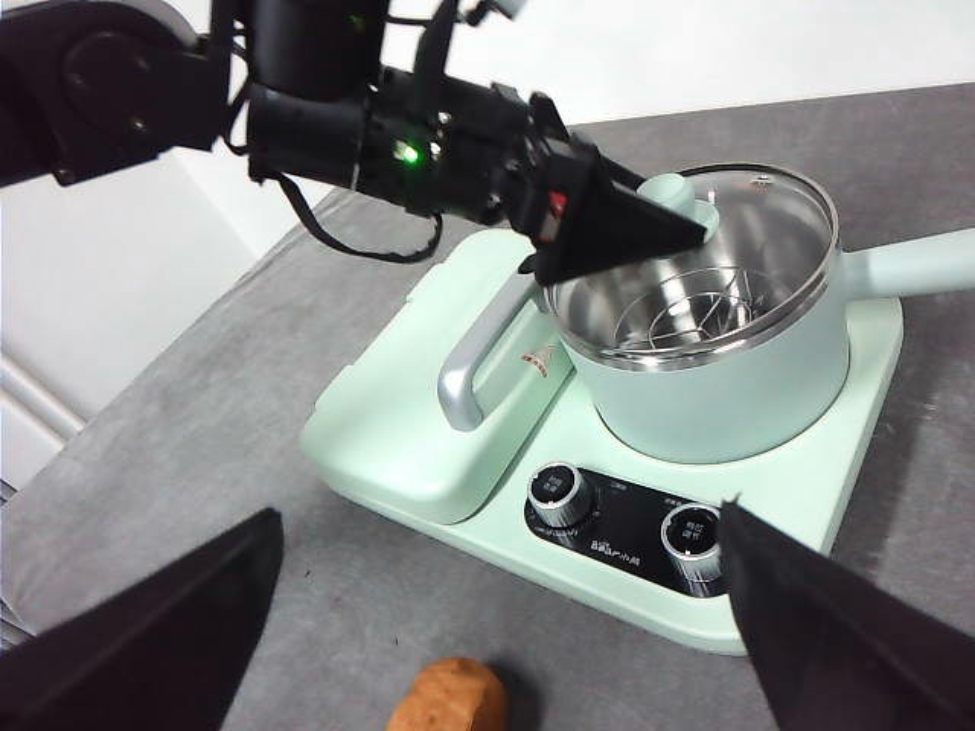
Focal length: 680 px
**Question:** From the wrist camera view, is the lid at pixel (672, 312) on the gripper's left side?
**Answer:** No.

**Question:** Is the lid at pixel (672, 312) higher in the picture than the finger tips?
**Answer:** Yes.

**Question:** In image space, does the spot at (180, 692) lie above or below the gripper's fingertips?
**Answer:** Below.

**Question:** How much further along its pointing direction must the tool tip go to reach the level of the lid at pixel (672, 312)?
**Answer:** About 28.8 centimetres.

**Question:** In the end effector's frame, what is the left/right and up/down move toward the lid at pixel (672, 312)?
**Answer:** 10.3 centimetres to the right / 4.8 centimetres down.

